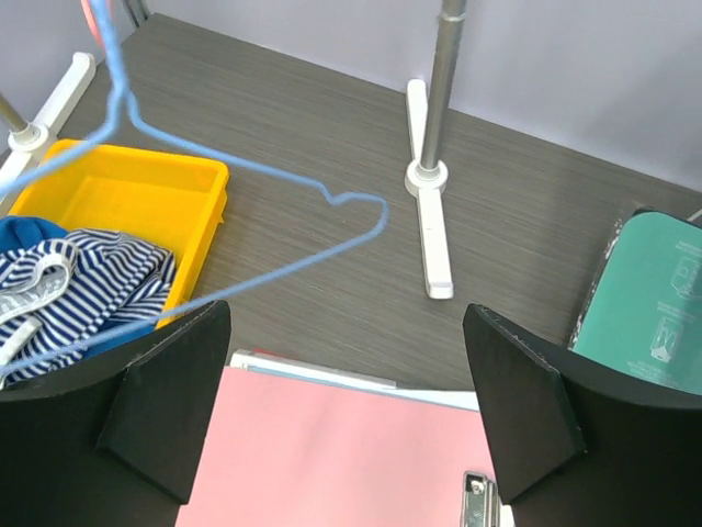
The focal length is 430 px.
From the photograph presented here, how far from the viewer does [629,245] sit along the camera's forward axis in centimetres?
46.7

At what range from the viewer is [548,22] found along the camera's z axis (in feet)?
1.749

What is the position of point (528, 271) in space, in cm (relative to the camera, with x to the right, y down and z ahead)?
(23.0, 1.1, 56.1)

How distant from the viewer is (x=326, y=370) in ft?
1.599

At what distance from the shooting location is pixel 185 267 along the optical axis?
0.490 m

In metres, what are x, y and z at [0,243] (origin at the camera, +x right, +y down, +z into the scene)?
(-0.381, -0.021, 0.459)

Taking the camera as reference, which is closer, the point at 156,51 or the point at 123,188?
the point at 123,188

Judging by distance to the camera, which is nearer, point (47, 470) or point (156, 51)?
point (47, 470)

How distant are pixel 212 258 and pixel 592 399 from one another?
54.3cm

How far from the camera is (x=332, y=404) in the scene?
1.514ft

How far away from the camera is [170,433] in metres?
0.102

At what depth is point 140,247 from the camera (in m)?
0.507

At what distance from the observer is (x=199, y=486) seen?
0.425m

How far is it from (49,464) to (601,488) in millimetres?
86

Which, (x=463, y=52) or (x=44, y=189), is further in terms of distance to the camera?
(x=463, y=52)

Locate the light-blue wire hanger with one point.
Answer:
(219,154)

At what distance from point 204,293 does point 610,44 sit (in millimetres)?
593

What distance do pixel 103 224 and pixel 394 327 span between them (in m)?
0.418
